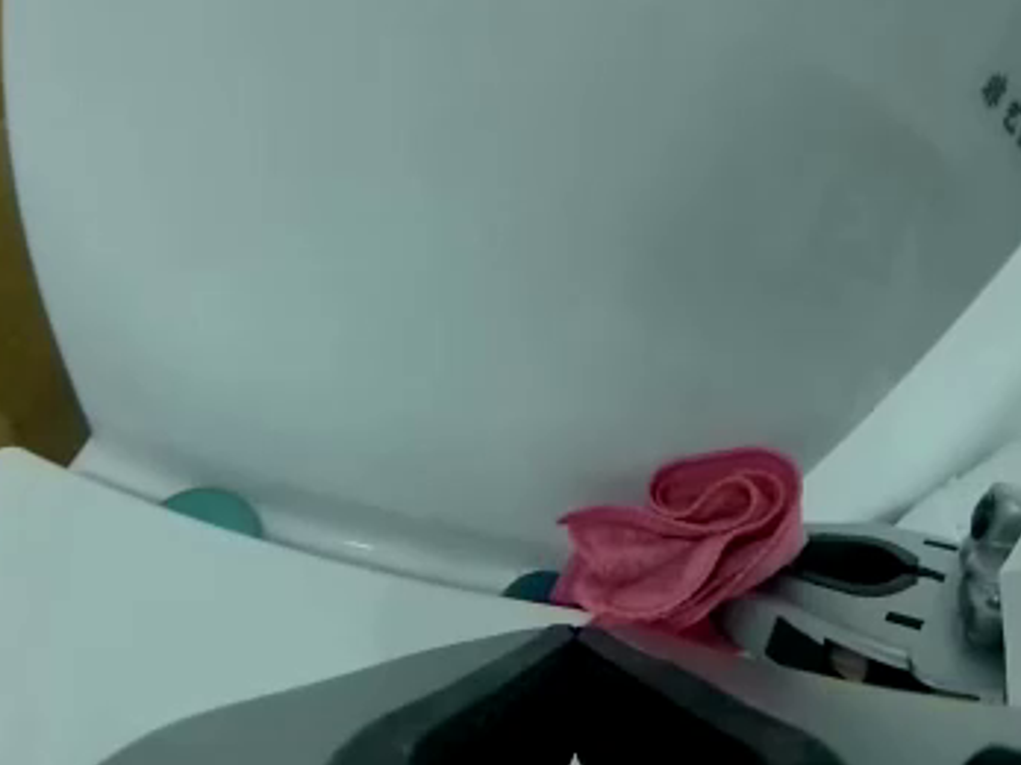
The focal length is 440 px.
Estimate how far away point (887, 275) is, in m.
0.117
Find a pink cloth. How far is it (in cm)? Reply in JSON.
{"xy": [722, 519], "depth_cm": 14.9}
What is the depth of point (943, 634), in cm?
9.4
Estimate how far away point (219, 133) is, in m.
0.087
